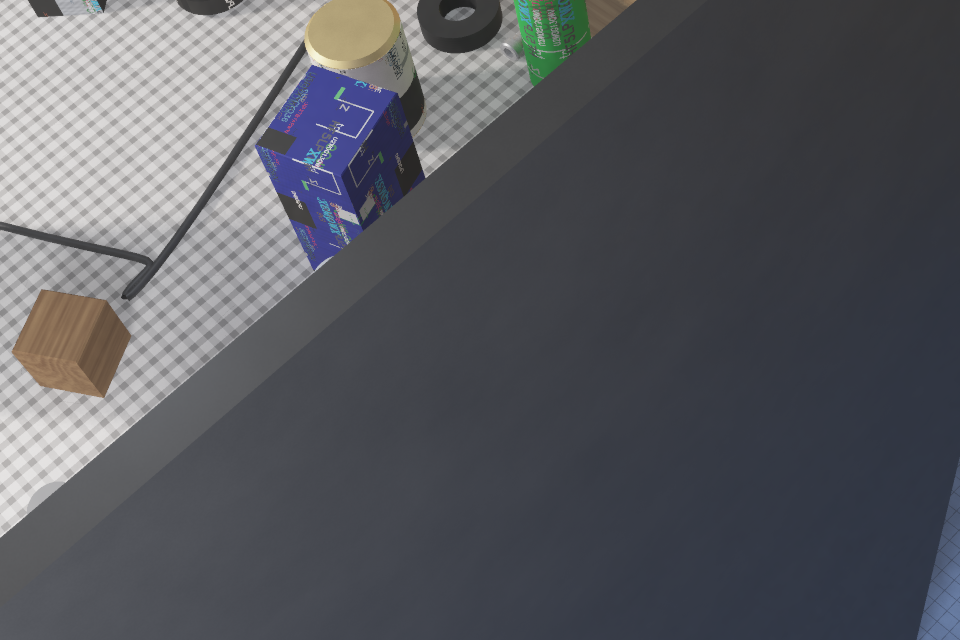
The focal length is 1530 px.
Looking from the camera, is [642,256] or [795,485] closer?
[642,256]

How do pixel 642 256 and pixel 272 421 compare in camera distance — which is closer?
pixel 272 421

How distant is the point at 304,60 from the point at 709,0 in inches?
30.48

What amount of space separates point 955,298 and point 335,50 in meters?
0.477

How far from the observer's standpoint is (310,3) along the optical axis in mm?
1317

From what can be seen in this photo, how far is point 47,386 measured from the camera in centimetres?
115.4

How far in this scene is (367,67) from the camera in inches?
44.58

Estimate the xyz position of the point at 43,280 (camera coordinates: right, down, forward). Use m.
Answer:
(-0.345, -0.031, 1.210)

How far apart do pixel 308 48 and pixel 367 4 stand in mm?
56

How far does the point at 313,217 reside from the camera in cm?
103.2

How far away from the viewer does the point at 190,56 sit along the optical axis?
1.308 meters

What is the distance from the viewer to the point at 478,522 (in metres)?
0.683

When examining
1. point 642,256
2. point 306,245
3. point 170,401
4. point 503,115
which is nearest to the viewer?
point 170,401

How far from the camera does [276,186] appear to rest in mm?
1020

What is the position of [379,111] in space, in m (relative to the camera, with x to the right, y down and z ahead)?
(-0.064, -0.133, 0.981)

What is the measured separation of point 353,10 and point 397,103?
7.52 inches

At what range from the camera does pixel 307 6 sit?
4.318 feet
